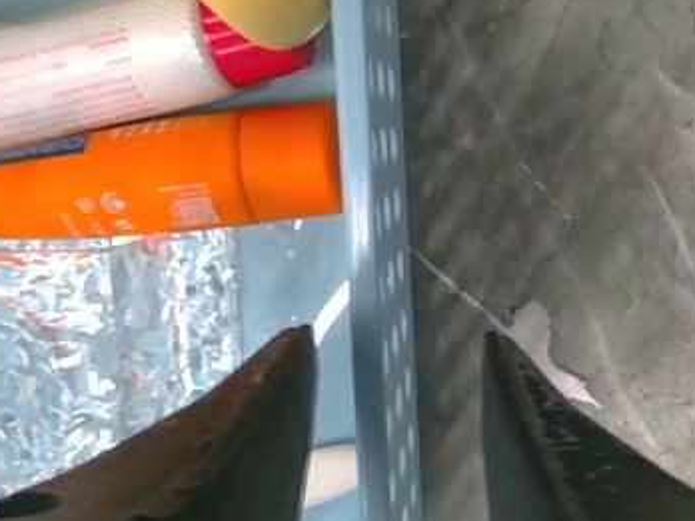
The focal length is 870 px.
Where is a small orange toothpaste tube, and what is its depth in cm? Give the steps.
Pixel: (214, 170)
Edge pixels: (40, 144), (50, 237)
Size in the image = sqrt((50 - 40)^2 + (237 - 144)^2) = 94 px
Actual size ≈ 2.4 cm
Depth = focal length * actual size / size in the image = 870 * 2.4 / 94 = 22.2 cm
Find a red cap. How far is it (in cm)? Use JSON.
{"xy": [250, 70], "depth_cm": 20.8}
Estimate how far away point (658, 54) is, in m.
0.218
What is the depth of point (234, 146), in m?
0.207
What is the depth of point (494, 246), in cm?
23.2
